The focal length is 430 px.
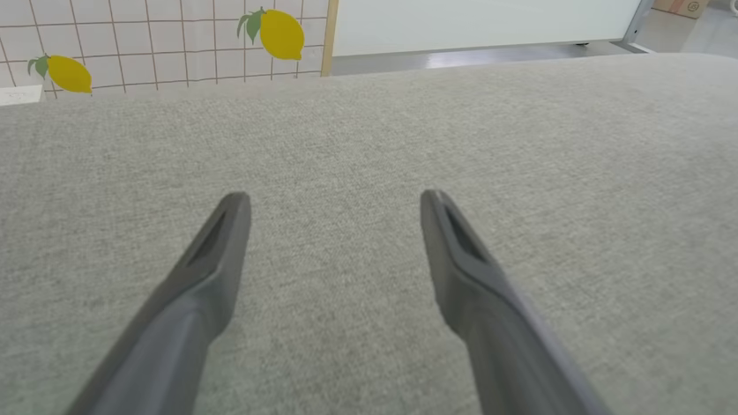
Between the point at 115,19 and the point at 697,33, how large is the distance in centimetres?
245.7

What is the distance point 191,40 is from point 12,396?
64.5 cm

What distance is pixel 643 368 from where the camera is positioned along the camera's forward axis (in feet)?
0.411

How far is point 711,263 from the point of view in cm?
16.7

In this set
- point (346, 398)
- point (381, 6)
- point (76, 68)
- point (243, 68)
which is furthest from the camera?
point (381, 6)

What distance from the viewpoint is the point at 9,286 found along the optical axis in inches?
4.17

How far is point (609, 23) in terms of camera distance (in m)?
1.356

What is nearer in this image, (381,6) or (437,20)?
(381,6)

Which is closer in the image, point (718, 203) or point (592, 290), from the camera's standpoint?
point (592, 290)

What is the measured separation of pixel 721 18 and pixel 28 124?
319.6cm

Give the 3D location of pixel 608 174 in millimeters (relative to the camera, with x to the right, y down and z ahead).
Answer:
(108, -15, 210)

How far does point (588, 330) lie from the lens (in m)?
0.132

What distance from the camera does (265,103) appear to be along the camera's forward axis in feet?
0.721

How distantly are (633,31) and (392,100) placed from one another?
1509 millimetres

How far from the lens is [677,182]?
0.215 metres

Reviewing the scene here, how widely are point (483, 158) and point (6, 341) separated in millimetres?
186

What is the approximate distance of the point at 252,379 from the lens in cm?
10.0

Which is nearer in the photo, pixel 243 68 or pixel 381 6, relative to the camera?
pixel 243 68

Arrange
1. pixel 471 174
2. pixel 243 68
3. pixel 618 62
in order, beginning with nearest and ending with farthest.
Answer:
pixel 471 174 < pixel 618 62 < pixel 243 68

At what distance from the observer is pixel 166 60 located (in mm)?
625

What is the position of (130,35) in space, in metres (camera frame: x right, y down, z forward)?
(-0.345, -0.249, 0.577)

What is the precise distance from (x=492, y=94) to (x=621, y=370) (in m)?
0.191

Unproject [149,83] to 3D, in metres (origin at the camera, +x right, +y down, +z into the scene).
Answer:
(-0.343, -0.194, 0.634)
